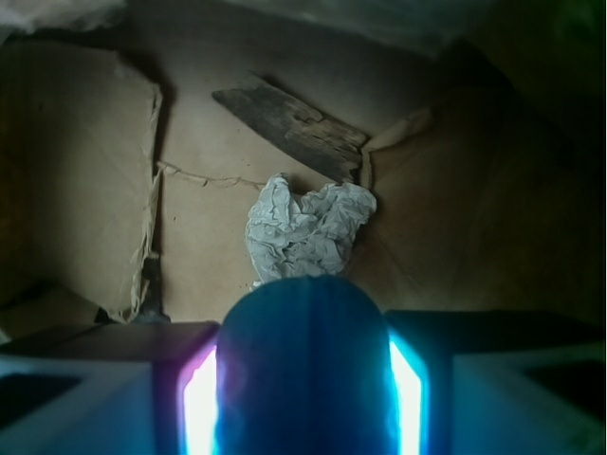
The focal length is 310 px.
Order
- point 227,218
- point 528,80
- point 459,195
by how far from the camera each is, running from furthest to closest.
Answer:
point 227,218 > point 459,195 > point 528,80

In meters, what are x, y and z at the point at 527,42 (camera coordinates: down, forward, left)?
(-0.065, 0.097, -0.082)

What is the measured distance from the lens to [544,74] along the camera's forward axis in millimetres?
100

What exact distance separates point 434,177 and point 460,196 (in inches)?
0.54

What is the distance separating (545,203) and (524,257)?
24mm

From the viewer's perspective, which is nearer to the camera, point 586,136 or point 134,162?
point 586,136

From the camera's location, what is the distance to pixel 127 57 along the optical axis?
0.136 metres

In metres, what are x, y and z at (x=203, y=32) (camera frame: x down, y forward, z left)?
(-0.084, 0.126, 0.036)

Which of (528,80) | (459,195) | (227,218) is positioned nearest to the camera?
(528,80)

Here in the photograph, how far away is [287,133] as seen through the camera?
0.407ft

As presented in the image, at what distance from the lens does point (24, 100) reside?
0.153 meters

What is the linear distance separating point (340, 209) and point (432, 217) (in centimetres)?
4.5

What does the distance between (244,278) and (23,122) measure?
0.149 m

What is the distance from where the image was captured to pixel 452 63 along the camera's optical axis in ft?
0.363

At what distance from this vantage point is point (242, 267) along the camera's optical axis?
0.170m

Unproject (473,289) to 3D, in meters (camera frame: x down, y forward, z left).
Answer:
(0.026, 0.141, -0.085)

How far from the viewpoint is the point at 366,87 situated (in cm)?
12.1

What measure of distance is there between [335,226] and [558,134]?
92 millimetres

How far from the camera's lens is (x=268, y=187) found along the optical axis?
12.7cm

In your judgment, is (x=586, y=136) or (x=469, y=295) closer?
(x=586, y=136)

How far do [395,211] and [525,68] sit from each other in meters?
0.070

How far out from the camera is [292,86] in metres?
0.127
